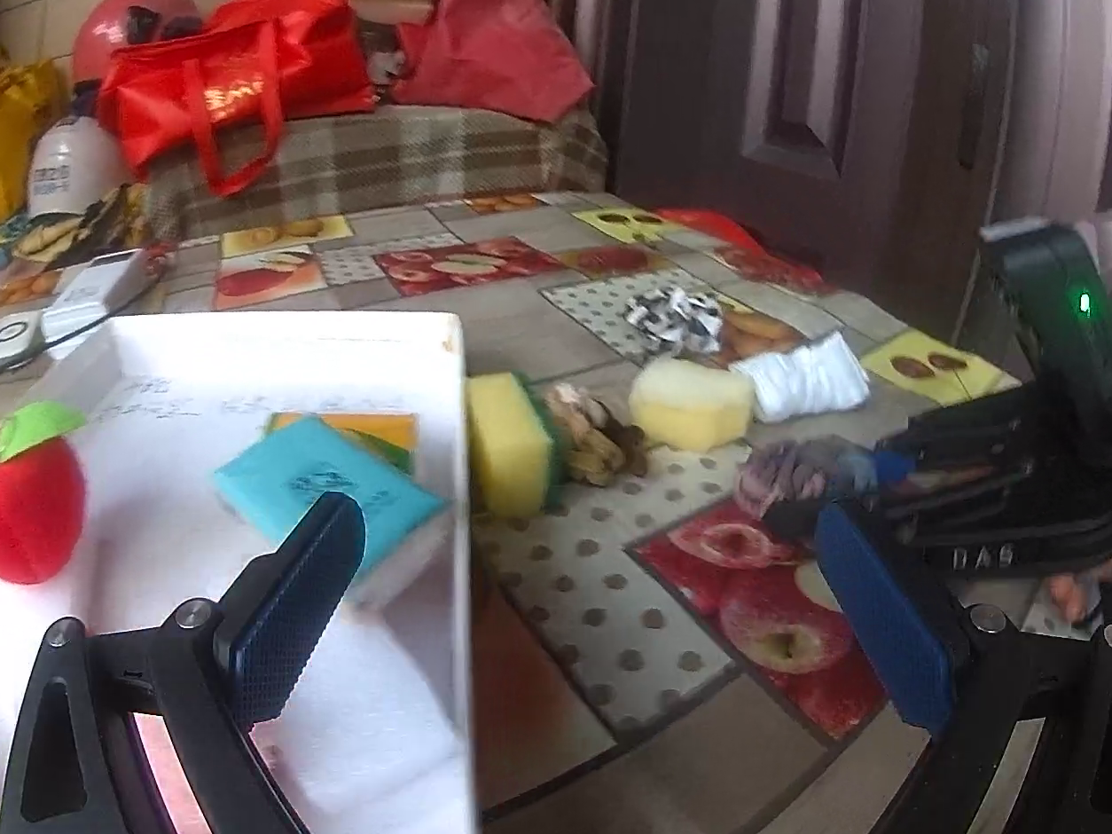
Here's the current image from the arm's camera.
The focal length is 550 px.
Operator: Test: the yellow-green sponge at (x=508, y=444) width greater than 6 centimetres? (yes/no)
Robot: No.
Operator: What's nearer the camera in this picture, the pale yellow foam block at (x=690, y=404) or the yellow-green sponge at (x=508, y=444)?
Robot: The yellow-green sponge.
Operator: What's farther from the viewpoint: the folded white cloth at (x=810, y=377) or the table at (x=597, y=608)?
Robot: The folded white cloth.
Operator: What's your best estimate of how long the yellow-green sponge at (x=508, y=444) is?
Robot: 6.2 centimetres.
